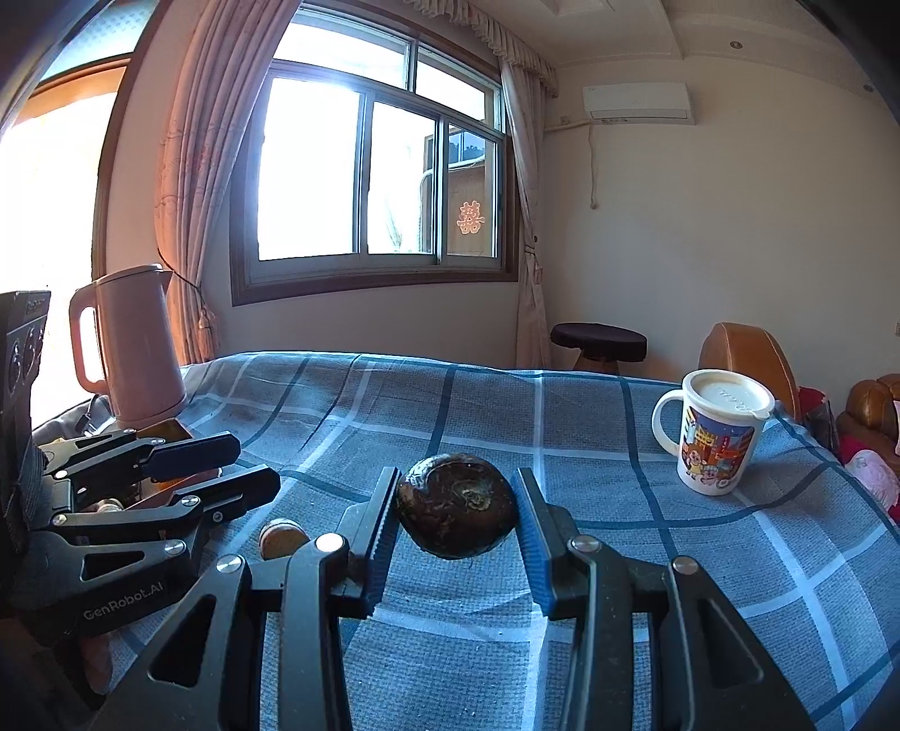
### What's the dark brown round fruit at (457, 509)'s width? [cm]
around 3.7 cm

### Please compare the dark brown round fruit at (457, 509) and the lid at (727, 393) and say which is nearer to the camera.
the dark brown round fruit

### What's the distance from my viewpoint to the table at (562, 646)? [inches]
around 5.4 in

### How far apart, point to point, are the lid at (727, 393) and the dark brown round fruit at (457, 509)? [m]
around 0.302 m

